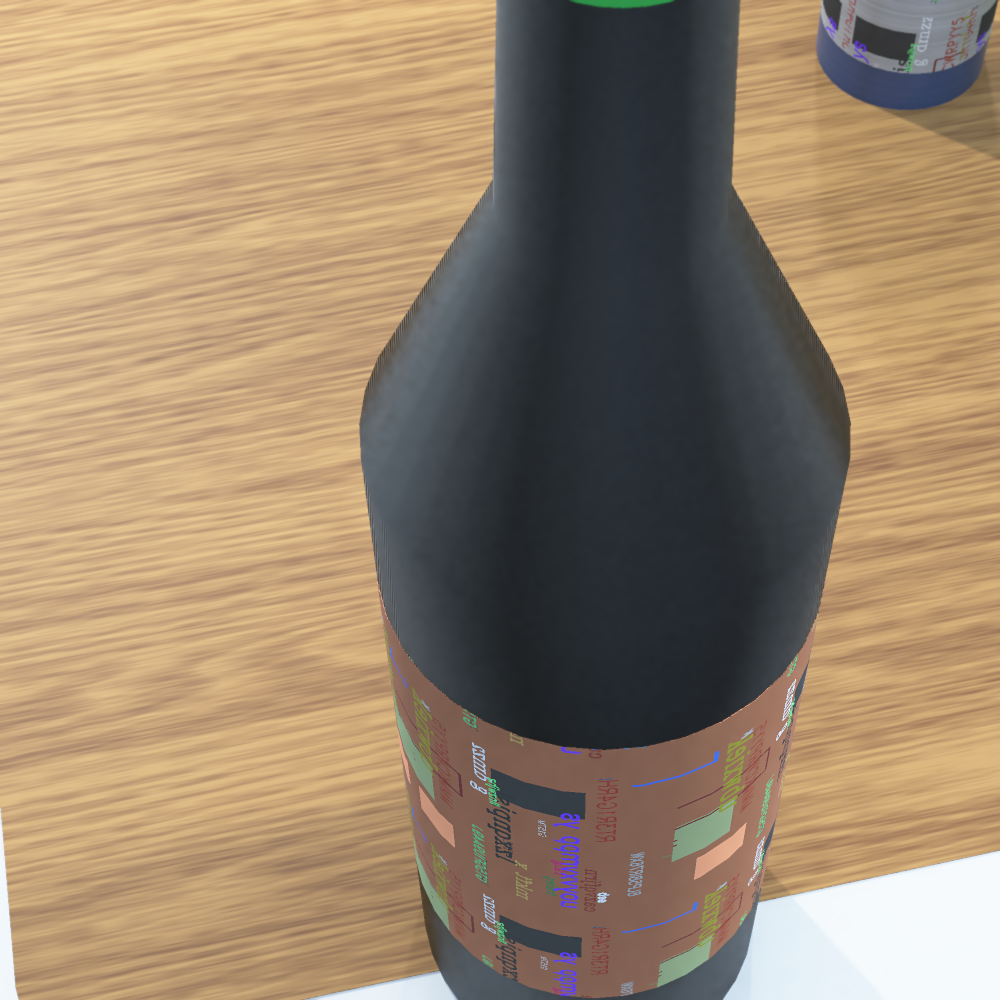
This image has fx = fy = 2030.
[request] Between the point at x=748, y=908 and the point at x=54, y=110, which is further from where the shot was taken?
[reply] The point at x=54, y=110.
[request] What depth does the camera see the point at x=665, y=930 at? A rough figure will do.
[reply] Approximately 0.39 m.
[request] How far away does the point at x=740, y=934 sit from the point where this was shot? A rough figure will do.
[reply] Approximately 0.43 m.
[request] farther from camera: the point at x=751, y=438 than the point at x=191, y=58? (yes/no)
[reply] No.
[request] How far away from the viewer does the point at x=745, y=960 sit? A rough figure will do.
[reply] Approximately 0.46 m.
